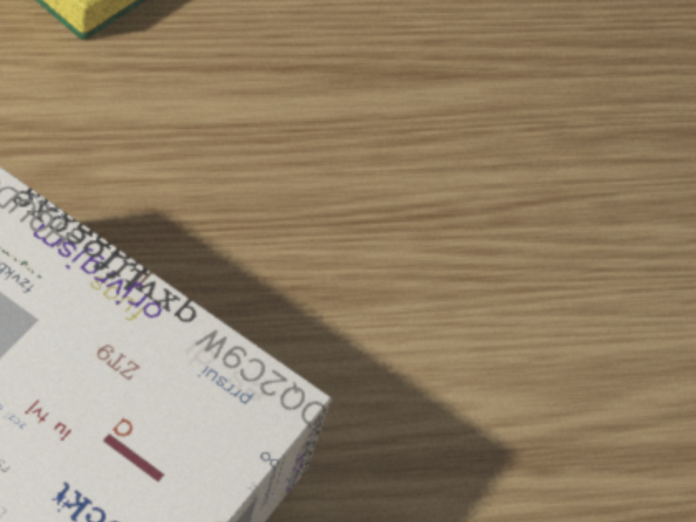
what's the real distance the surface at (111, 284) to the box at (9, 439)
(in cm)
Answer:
~9.7 centimetres
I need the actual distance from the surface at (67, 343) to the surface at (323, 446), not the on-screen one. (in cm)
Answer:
~15.8 centimetres
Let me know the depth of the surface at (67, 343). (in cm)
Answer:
~70.4 centimetres
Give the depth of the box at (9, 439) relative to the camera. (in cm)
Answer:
~67.1 centimetres
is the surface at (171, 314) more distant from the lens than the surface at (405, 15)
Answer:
No
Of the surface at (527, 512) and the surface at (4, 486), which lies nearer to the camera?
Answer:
The surface at (4, 486)
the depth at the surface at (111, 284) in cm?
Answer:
~72.6 centimetres
